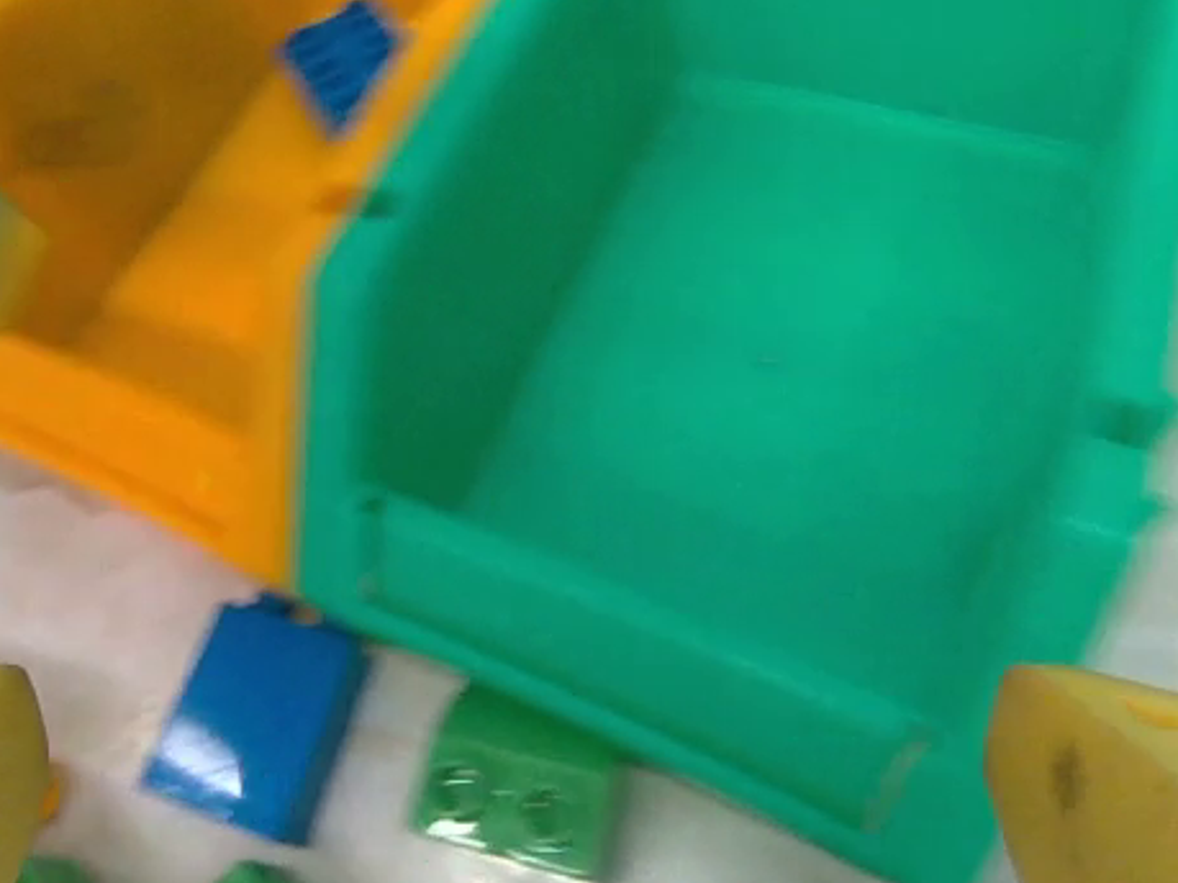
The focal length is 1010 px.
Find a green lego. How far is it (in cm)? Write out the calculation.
Pixel: (519, 786)
Edges: (433, 754), (618, 815)
Size in pixels = √((618 − 433)² + (815 − 754)²) = 195 px
Physical size ≈ 3.2 cm
Depth = focal length × physical size ÷ size in pixels = 1010 × 3.2 ÷ 195 = 16.6 cm
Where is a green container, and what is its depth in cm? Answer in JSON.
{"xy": [742, 404], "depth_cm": 22.0}
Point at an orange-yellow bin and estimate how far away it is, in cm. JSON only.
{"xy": [109, 80], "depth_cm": 25.5}
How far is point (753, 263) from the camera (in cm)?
23.8
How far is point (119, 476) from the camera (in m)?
0.21
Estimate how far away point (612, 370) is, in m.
0.23
